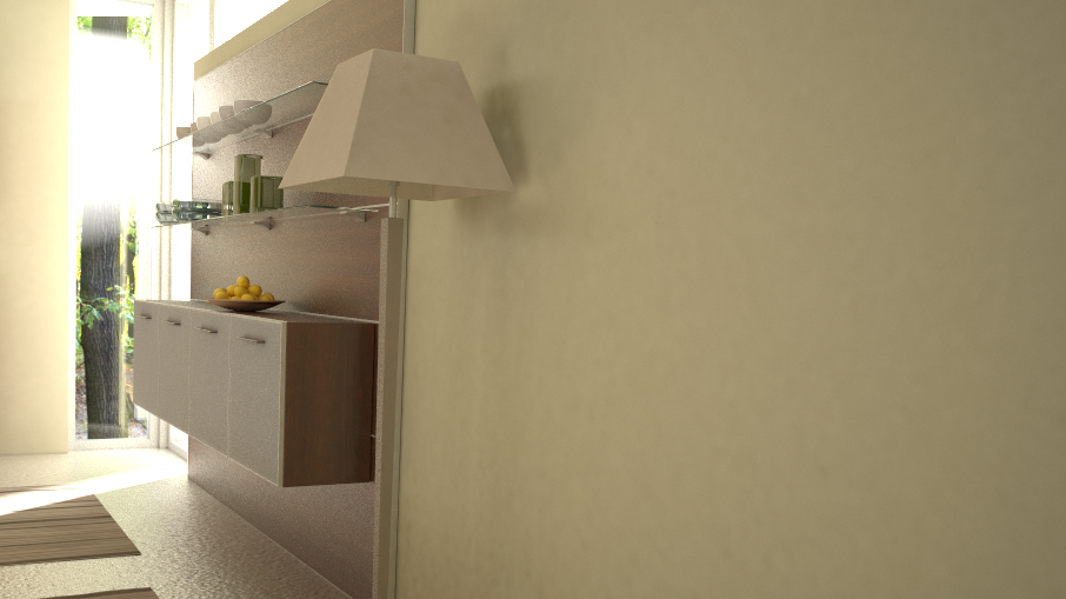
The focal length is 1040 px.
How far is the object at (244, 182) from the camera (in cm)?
444.4
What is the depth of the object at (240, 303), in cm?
442.1
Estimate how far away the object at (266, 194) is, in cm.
429.2
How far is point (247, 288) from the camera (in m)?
4.36
